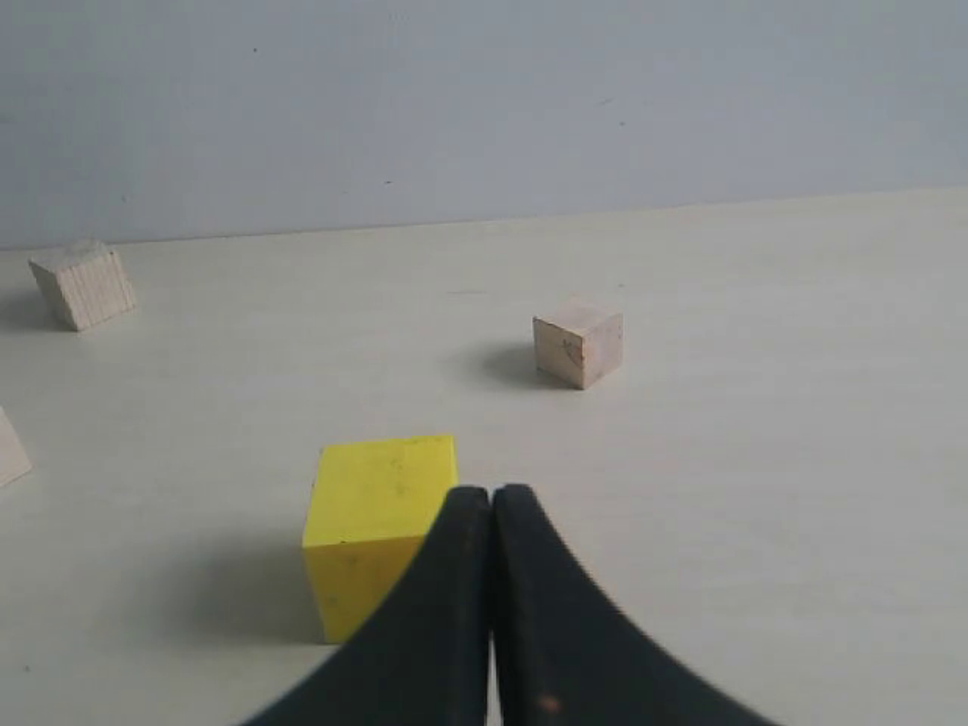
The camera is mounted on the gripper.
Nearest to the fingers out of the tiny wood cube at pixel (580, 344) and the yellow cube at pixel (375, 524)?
yellow cube

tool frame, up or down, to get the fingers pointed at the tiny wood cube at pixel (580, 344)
down

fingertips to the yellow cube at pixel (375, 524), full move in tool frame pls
4.1 cm to the left, then 9.9 cm down, then 15.0 cm forward

